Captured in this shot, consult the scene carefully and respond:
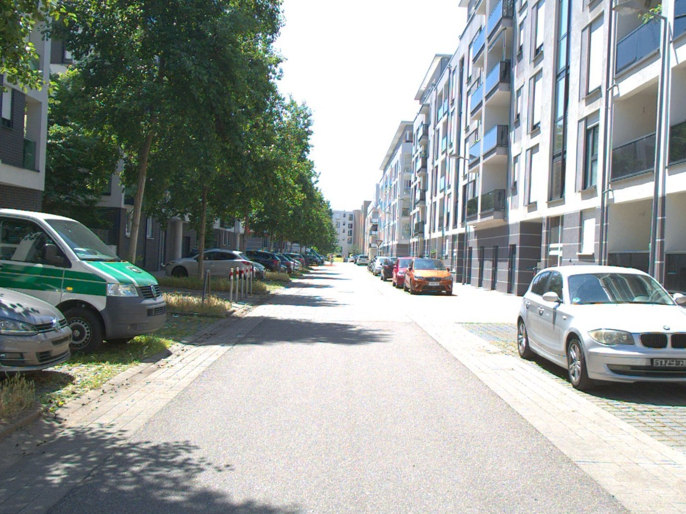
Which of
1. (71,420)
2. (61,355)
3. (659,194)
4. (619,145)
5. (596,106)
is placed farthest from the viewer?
(596,106)

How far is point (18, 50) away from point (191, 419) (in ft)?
16.1

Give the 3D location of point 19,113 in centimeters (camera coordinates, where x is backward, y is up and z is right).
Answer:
(-2300, 437, -1033)

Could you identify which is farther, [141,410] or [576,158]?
[576,158]

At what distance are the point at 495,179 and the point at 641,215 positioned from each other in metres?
16.3

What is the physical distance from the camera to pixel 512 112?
32887mm

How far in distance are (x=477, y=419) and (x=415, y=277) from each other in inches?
896

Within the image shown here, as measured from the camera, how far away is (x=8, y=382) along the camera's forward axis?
6.79 metres

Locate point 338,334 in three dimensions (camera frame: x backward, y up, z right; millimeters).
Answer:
(-13845, -1428, -94)

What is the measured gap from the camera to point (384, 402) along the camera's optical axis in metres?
7.54

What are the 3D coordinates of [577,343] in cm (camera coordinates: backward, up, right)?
(-885, -101, 288)

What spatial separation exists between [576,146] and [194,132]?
42.3ft

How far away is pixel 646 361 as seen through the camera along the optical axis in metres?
7.65

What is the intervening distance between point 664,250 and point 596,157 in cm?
586

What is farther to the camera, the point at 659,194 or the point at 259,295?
the point at 259,295

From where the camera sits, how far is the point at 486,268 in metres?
37.4

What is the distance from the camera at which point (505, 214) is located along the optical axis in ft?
108

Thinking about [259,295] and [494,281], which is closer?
[259,295]

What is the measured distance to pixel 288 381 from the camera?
8639 millimetres

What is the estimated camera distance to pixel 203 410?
695 cm

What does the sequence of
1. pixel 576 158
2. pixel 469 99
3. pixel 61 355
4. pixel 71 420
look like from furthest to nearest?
pixel 469 99
pixel 576 158
pixel 61 355
pixel 71 420

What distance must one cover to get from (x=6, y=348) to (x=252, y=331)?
23.5 ft

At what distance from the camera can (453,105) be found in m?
50.7
